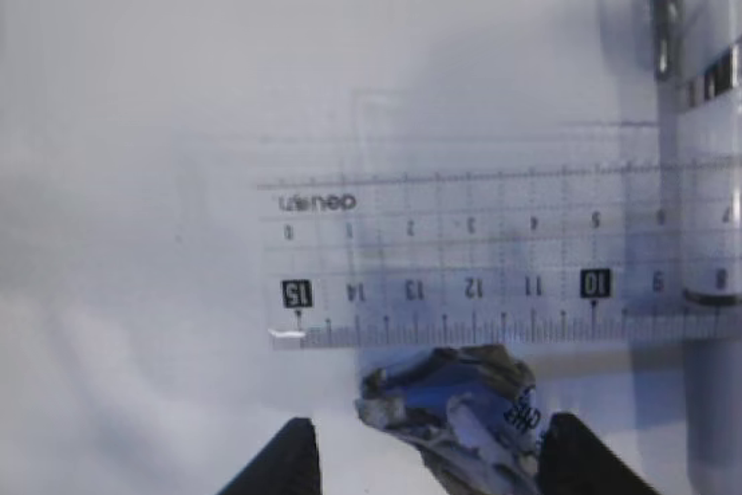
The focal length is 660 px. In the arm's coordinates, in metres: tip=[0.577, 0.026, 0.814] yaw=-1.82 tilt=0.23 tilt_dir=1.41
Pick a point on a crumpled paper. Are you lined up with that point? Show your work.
Crumpled paper: pixel (456, 423)
Going straight down, the gripper lands at: (424, 434)
Error right in the picture ≈ 0.006 m
Error up in the picture ≈ 0.005 m
Picture right, in the arm's axes = (cos(yaw), sin(yaw)) = (cos(-1.82), sin(-1.82)) = (-0.247, -0.969)
Picture up, in the arm's axes = (-sin(yaw), cos(yaw)) = (0.969, -0.247)
Move = error right × picture right + error up × picture up = 0.006 × (-0.247, -0.969) + 0.005 × (0.969, -0.247) = (0.003, -0.007) m
Goal = tip + move = (0.577, 0.026) + (0.003, -0.007) = (0.580, 0.019) m
Length of the move = √(0.003² + (-0.007)²) = 0.008 m
Lined up (within 0.02 m)? 0.008 < 0.02, so yes
